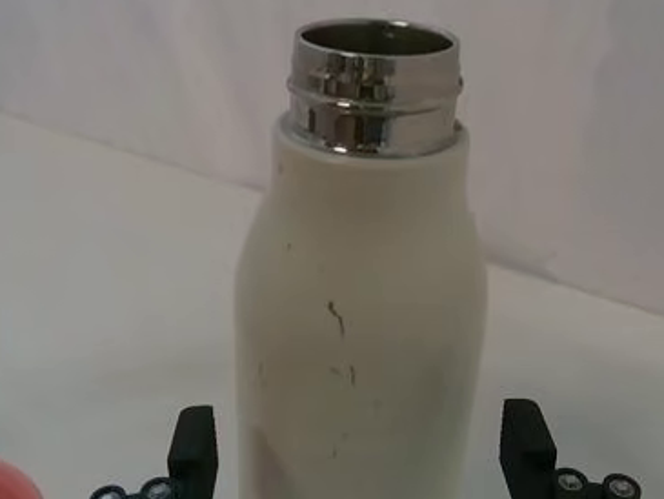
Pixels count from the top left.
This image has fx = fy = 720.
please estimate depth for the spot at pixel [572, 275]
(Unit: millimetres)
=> It's 485 millimetres away.
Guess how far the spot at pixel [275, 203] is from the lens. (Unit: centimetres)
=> Close to 16.8 centimetres.
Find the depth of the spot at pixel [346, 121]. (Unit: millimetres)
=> About 152 millimetres from the camera.
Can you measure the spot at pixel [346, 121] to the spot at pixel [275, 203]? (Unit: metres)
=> Approximately 0.028 metres.
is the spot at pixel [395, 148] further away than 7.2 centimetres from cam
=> Yes.
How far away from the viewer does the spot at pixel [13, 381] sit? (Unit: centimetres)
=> The camera is 39.1 centimetres from the spot at pixel [13, 381].
